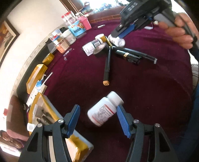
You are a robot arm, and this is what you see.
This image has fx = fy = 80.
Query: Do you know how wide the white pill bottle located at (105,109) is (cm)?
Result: 3.2 cm
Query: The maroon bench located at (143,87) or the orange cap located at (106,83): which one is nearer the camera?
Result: the maroon bench
